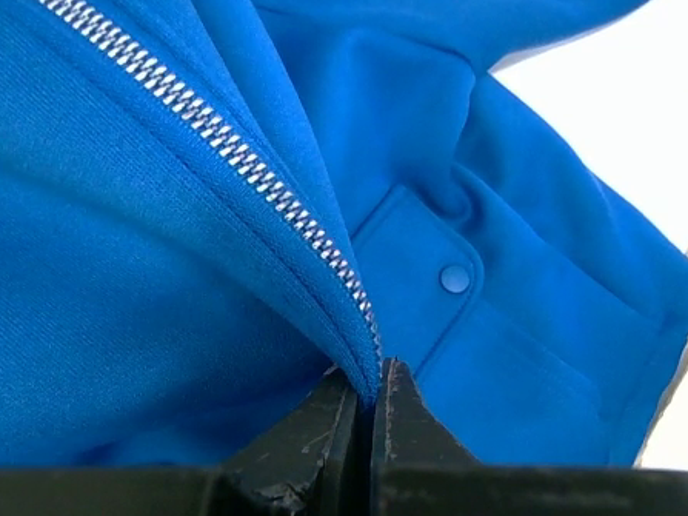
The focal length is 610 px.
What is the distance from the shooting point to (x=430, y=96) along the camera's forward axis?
0.29 metres

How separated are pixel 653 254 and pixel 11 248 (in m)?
0.32

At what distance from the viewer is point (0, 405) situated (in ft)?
0.47

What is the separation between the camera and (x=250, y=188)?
0.12 metres

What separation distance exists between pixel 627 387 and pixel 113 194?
28.6cm

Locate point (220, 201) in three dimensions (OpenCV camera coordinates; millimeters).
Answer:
(-23, -11, 119)

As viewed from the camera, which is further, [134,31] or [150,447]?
[150,447]

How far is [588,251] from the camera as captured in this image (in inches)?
12.65

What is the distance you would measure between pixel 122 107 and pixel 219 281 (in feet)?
0.15

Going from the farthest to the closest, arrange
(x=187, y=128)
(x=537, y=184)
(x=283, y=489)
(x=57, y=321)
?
(x=537, y=184)
(x=57, y=321)
(x=187, y=128)
(x=283, y=489)

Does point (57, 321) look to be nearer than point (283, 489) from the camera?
No

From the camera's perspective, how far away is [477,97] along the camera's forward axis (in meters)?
0.31

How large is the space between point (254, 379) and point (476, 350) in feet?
0.52

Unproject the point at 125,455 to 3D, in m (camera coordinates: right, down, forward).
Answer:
(-0.062, 0.056, 0.173)

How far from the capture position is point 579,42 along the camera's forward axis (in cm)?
39.8

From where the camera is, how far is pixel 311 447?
87mm

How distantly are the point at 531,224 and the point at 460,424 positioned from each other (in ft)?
0.37

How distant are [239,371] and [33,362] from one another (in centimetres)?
4.8

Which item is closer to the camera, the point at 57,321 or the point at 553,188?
the point at 57,321

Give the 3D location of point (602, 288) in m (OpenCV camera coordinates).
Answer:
(0.142, 0.017, 0.320)

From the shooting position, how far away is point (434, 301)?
286 millimetres

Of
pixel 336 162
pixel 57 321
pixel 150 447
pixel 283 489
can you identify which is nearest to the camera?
pixel 283 489

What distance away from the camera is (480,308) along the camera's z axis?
29.6 cm
